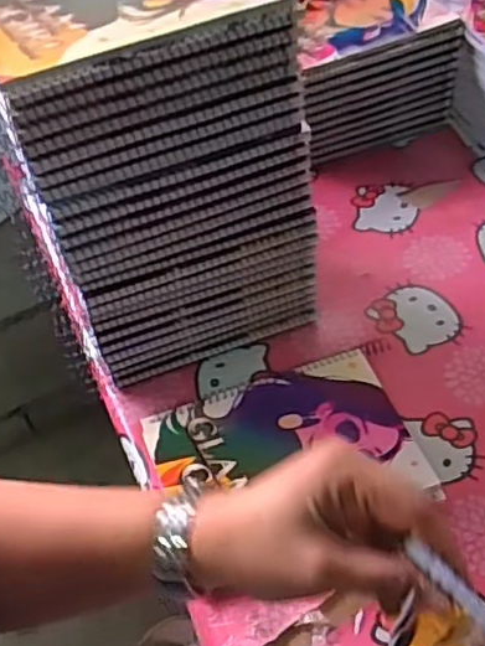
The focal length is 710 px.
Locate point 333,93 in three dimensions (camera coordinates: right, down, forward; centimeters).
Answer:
(9.9, -23.9, 79.0)

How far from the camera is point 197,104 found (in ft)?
1.641

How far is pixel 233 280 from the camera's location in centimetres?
60.0

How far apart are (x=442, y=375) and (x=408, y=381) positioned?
3.1 centimetres

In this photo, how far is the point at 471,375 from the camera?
60.6 centimetres

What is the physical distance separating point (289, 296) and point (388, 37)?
1.137 feet

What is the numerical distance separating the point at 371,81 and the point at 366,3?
0.339 ft

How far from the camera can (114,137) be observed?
0.490m

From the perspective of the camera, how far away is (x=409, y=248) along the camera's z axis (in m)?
0.720

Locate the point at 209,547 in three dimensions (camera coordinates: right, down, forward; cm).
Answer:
(-1.5, 10.6, 32.0)

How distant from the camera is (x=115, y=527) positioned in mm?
337

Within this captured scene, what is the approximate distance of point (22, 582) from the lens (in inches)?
13.38

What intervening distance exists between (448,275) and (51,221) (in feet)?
1.247

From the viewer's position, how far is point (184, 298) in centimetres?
59.5

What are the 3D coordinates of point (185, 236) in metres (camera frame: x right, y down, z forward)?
(-0.042, -0.062, 0.555)

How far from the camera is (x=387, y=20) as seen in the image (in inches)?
32.04

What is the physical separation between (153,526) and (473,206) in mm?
555

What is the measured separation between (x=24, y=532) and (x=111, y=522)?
0.142ft
